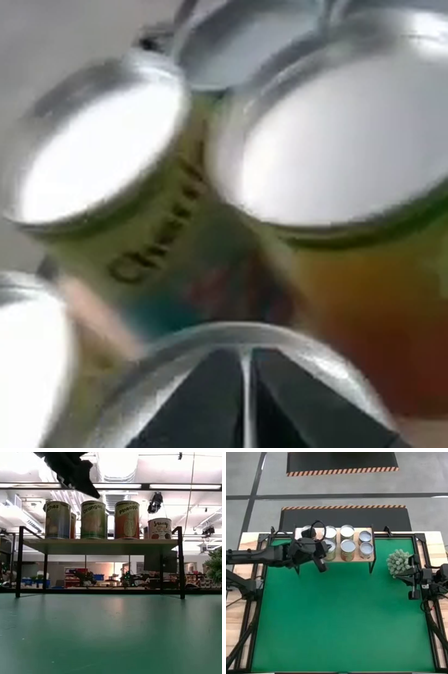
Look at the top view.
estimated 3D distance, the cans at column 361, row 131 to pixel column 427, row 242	2.8cm
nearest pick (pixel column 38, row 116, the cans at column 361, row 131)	The cans at column 361, row 131
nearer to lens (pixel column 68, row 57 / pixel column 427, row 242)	Pixel column 427, row 242
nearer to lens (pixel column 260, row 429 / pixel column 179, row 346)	Pixel column 260, row 429
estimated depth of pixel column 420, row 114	15.2cm
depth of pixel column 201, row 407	8.1cm
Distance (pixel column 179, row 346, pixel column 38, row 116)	11.6cm
